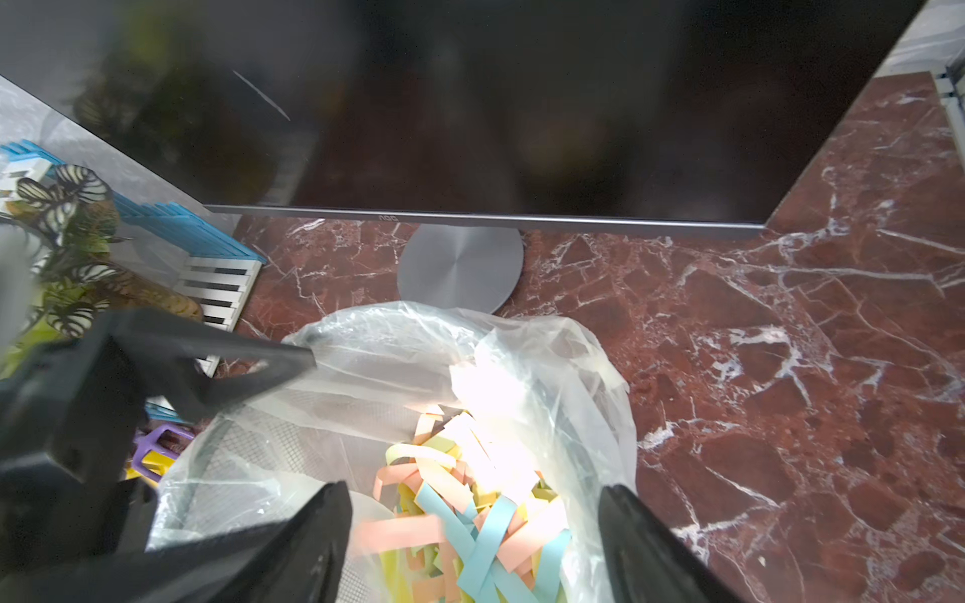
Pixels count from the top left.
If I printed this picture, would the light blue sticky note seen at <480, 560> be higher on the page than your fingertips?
No.

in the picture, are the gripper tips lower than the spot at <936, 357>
Yes.

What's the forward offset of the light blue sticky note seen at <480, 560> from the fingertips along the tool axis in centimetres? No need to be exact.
11 centimetres.

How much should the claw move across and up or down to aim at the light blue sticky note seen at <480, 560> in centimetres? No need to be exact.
Right: 1 centimetre; down: 23 centimetres.

